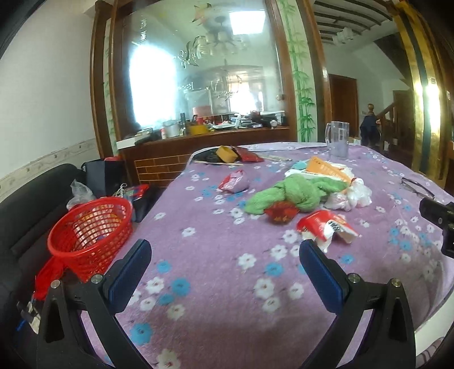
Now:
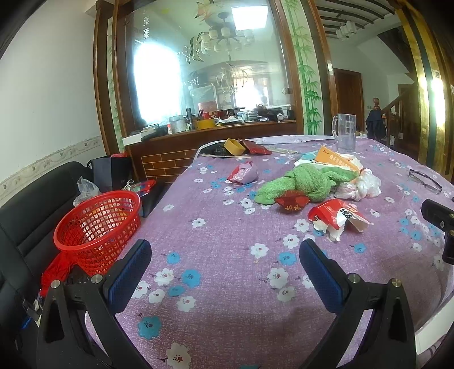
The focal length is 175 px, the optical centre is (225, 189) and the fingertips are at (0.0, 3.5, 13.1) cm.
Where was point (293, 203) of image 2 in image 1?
[282, 214]
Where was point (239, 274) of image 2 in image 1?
[227, 284]
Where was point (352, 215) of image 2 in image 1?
[340, 227]
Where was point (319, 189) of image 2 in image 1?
[308, 199]
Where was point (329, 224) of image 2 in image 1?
[316, 235]
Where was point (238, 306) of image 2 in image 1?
[225, 315]
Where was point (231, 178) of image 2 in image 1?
[222, 187]
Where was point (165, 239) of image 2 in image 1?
[156, 247]
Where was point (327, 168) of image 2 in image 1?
[317, 178]
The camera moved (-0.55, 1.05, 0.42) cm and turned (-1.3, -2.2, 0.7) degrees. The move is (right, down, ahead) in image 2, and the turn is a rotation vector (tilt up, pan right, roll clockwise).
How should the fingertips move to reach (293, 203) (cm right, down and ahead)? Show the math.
Same point in image 1: (282, 214)
Lens distortion: small
With the camera's turn undone = (282, 214) rotated by (1.3, 2.2, -0.7) degrees = (290, 210)
Disparity in y = 210 − 203 = 7 px, too small to triangulate
Depth ≈ 24.2 cm
Right of the camera ≈ 9.9 cm
Down from the camera ≈ 2.1 cm
Offset = (right, down, depth) − fingertips = (9.9, 2.1, 24.2) − (0.0, 3.5, 13.1) = (9.9, -1.4, 11.1) cm
Would the fingertips close on that exact spot? no
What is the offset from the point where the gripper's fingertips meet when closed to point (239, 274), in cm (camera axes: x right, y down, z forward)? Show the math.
Same point in image 1: (227, 284)
Lens distortion: too large to triangulate
Depth ≈ 17.5 cm
Right of the camera ≈ 1.5 cm
Down from the camera ≈ 9.3 cm
Offset = (right, down, depth) − fingertips = (1.5, 9.3, 17.5) − (0.0, 3.5, 13.1) = (1.5, 5.8, 4.4) cm
Would the fingertips close on that exact spot? no
